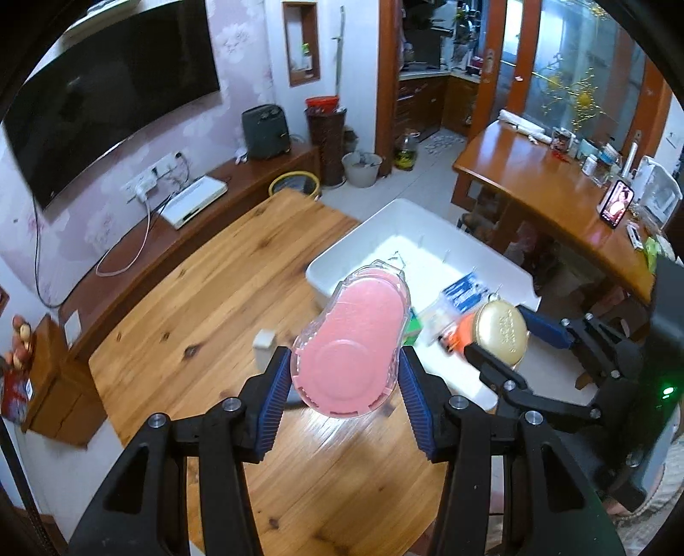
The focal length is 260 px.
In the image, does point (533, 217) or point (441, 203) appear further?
point (441, 203)

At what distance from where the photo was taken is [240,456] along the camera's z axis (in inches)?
2.49

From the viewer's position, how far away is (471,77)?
1.75 metres

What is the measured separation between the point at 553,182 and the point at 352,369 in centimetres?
89.7

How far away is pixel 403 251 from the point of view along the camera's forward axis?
495 millimetres

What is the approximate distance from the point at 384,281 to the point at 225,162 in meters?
1.61

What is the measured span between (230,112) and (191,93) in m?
0.32

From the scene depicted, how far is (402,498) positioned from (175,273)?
1.892ft

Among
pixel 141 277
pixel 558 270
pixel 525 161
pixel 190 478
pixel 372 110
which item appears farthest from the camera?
pixel 372 110

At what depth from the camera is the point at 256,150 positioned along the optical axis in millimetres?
1257

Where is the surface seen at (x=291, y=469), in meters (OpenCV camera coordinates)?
(-0.068, 0.241, 0.280)

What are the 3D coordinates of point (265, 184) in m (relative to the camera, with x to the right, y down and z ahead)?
(-0.394, -0.515, 1.222)

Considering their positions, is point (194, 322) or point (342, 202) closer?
point (194, 322)

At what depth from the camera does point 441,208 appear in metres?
1.59

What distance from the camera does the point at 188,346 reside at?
0.38 m

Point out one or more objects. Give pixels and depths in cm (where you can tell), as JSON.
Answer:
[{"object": "clear plastic shell", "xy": [353, 342]}, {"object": "wooden table", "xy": [193, 308], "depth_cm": 42.7}, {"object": "white bin", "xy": [342, 252], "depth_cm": 41.6}]

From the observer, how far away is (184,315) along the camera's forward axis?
0.42 m

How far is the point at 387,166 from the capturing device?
1738 millimetres
